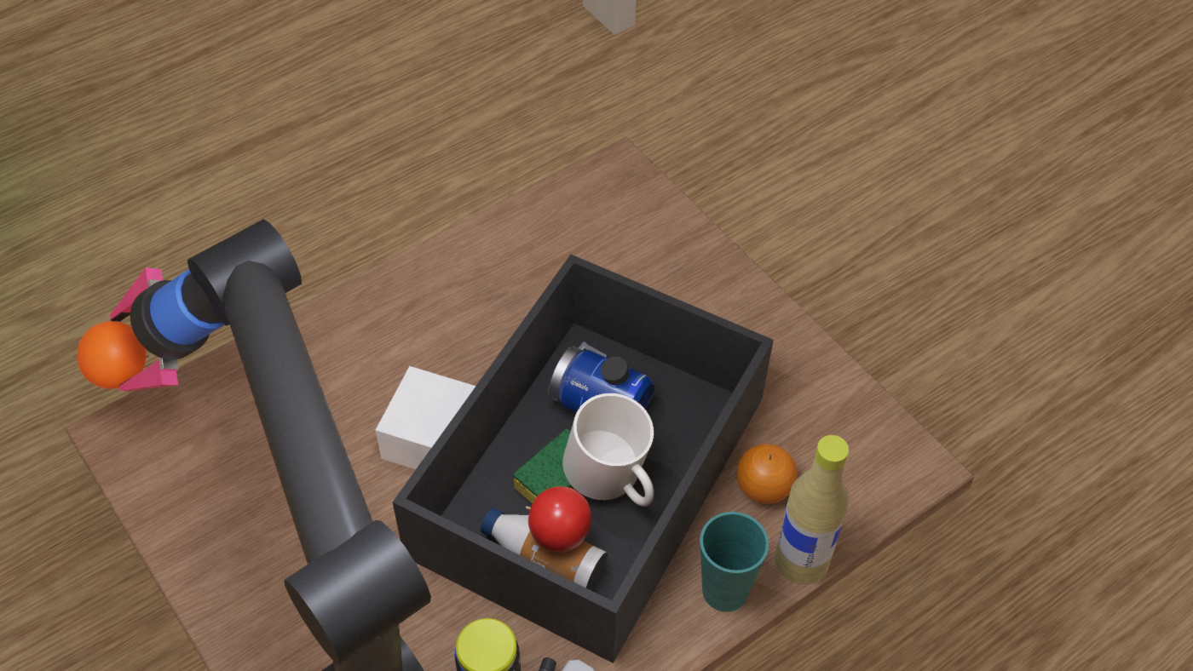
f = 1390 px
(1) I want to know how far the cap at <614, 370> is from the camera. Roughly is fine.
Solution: 1.6 m.
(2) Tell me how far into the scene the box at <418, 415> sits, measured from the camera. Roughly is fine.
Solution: 1.6 m.
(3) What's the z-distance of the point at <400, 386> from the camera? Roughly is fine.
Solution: 1.6 m.
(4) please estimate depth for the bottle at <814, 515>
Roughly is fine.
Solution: 1.4 m.
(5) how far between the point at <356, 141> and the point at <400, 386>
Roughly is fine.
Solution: 1.6 m.
